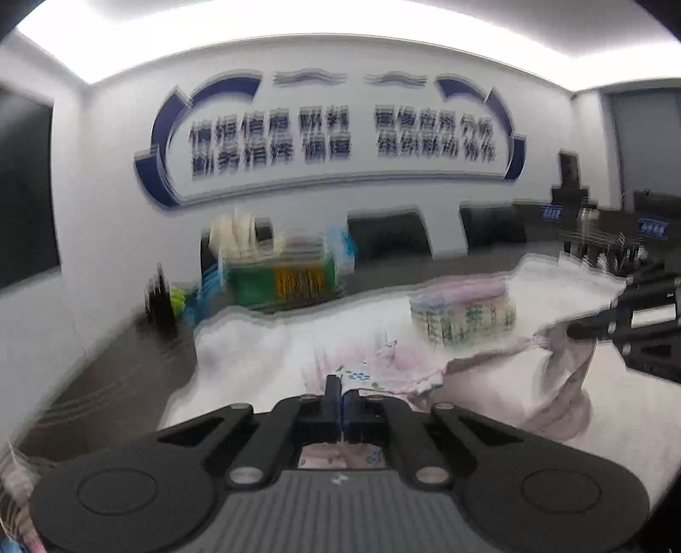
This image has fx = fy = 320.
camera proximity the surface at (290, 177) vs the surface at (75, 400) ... The surface at (75, 400).
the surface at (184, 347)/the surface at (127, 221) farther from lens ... The surface at (127, 221).
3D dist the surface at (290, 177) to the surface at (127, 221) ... 1.49 meters.
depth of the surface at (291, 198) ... 2.55 meters.
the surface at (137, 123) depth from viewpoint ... 1.98 meters.
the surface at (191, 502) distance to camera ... 0.05 meters.
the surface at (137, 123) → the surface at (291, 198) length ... 1.62 meters.
